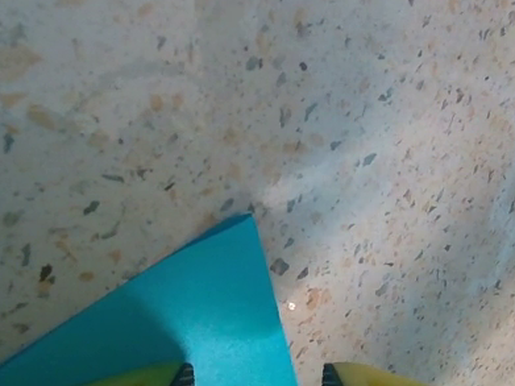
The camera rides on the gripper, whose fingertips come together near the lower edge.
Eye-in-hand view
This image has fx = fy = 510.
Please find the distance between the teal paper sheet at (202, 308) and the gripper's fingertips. Approx. 18 mm
